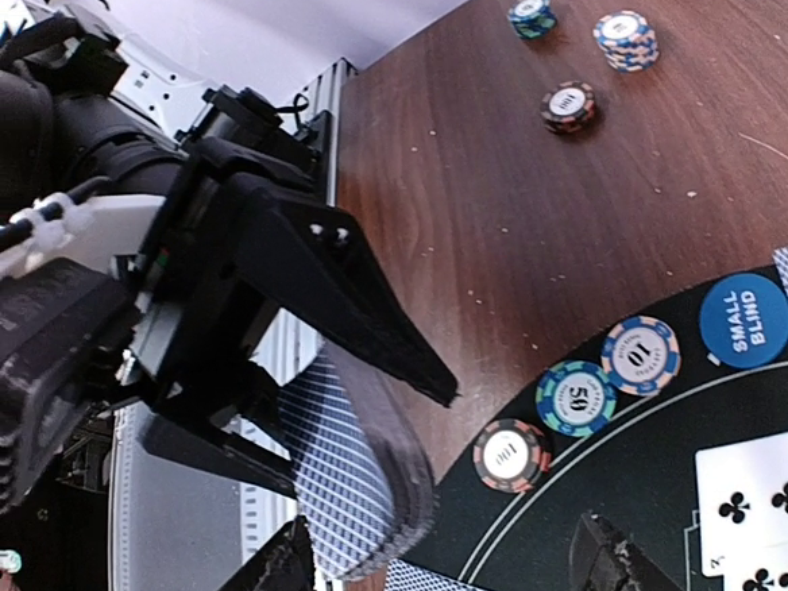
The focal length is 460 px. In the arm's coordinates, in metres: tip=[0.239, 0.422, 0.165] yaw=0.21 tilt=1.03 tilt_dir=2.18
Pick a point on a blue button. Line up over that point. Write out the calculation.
Blue button: pixel (745, 317)
Spot straight below the gripper: (604, 524)
Error right in the picture ≈ 0.090 m
Error up in the picture ≈ 0.085 m
Picture right, in the arm's axes = (cos(yaw), sin(yaw)) = (cos(0.21), sin(0.21)) = (0.978, 0.208)
Picture up, in the arm's axes = (-sin(yaw), cos(yaw)) = (-0.208, 0.978)
Move = error right × picture right + error up × picture up = 0.090 × (0.978, 0.208) + 0.085 × (-0.208, 0.978) = (0.070, 0.102) m
New position = tip + move = (0.239, 0.422) + (0.070, 0.102) = (0.309, 0.524) m
Distance to move = √(0.070² + 0.102²) = 0.124 m
Lined up to begin with (within 0.02 m)? 0.124 ≥ 0.02, so no
